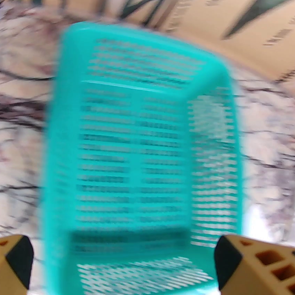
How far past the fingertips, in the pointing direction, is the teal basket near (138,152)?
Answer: Roughly 24.8 cm.
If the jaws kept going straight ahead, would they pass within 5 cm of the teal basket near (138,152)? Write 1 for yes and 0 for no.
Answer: 0
